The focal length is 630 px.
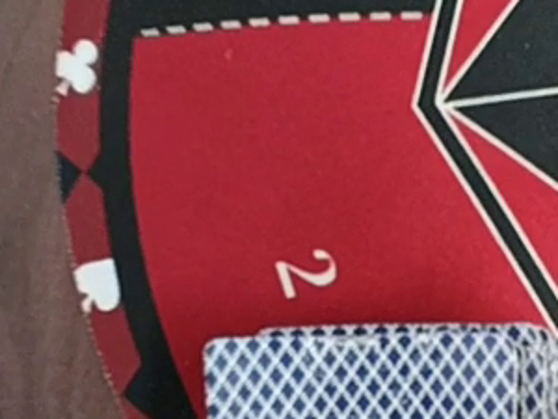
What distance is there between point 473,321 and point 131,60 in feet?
0.363

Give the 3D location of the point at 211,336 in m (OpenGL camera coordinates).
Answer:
(-0.017, -0.031, -0.153)

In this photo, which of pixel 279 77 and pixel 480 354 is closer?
pixel 480 354

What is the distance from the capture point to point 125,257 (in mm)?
160

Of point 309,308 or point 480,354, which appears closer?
point 480,354

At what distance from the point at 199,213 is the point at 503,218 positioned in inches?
2.90

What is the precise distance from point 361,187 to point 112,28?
8.2 centimetres

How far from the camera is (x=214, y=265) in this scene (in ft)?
0.506

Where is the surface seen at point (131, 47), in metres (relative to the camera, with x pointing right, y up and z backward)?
(-0.041, 0.044, -0.164)

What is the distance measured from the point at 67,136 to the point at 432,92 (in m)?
0.098

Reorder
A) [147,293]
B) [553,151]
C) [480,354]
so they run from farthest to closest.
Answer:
1. [147,293]
2. [553,151]
3. [480,354]

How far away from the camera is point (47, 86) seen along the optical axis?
0.566ft

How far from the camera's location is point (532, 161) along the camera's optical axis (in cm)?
13.7

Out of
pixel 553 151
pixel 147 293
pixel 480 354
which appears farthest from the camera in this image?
pixel 147 293

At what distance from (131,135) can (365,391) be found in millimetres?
91

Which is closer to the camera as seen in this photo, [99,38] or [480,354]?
[480,354]

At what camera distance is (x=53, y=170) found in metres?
0.170

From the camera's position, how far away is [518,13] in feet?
0.457

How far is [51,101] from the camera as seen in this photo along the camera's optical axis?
0.563ft

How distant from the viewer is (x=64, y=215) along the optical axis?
16.6 centimetres

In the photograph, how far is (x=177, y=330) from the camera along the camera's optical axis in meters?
0.156

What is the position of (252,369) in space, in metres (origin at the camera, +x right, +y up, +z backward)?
(-0.006, -0.030, -0.117)

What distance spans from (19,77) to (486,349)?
0.149m
